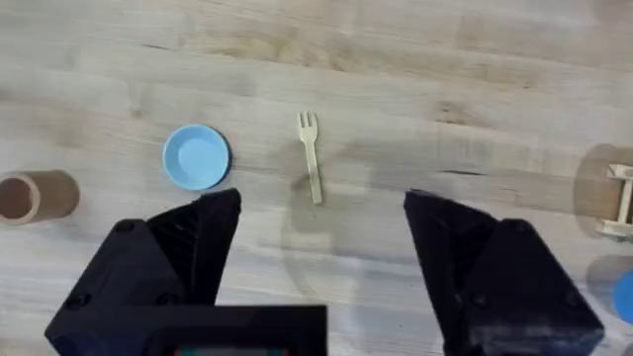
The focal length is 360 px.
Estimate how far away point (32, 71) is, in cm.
43.8
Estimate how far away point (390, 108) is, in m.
0.44
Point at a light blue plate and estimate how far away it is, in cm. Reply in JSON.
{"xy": [196, 153], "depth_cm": 43.7}
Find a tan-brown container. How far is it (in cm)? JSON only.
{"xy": [38, 193], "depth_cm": 38.7}
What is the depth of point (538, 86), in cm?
44.3
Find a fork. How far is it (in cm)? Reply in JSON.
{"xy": [309, 125], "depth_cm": 44.0}
